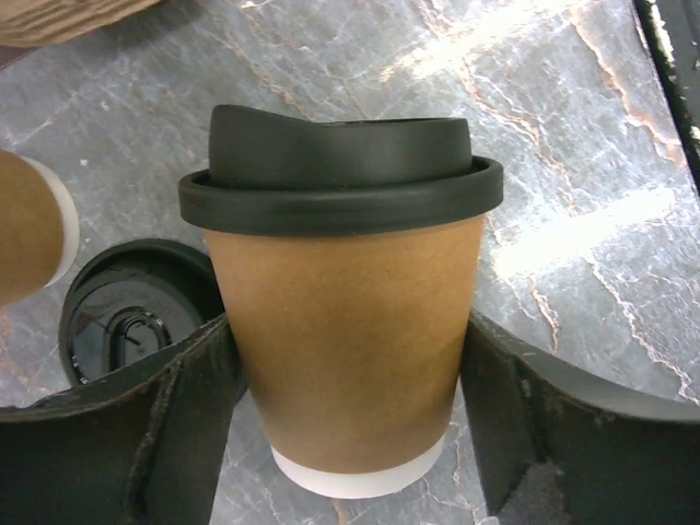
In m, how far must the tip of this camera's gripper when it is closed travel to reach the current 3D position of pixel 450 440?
0.078

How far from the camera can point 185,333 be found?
17.2 centimetres

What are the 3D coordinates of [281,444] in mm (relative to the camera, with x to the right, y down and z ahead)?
(-22, 53, 125)

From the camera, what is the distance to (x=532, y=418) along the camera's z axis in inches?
3.39

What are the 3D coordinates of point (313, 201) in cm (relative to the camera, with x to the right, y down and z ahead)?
(-0.8, -1.2, 8.1)

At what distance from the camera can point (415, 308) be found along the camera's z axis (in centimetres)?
9.9

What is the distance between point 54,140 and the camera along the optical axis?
185 mm

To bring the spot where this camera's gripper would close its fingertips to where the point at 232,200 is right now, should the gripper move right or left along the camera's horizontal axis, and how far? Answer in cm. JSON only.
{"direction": "left", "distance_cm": 2.3}

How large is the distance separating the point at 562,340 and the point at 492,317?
0.029 metres

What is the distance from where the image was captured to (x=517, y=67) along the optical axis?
15.5 cm

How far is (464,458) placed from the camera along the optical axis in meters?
0.183

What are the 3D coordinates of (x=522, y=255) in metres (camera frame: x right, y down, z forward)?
(0.064, -0.004, 0.165)

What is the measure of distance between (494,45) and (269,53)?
8.5cm

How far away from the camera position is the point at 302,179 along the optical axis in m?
0.086

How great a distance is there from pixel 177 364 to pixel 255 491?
0.137 metres

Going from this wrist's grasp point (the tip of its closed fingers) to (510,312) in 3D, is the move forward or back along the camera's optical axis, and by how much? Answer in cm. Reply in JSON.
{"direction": "forward", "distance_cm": 2.0}

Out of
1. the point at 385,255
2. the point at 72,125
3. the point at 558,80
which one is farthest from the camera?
the point at 72,125

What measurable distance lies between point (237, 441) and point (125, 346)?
6.6 centimetres

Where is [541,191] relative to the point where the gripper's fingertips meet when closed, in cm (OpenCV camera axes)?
(7.2, -4.6, 1.1)

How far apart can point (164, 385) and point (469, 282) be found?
0.076 m

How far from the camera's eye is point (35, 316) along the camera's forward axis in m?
0.201

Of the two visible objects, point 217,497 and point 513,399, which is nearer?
point 513,399

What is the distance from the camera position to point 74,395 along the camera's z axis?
0.252 feet

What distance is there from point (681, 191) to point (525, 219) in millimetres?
55

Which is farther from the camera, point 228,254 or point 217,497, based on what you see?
point 217,497

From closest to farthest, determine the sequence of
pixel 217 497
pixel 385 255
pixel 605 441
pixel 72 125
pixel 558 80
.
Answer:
pixel 605 441 < pixel 385 255 < pixel 558 80 < pixel 72 125 < pixel 217 497

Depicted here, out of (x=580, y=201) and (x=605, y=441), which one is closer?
(x=605, y=441)
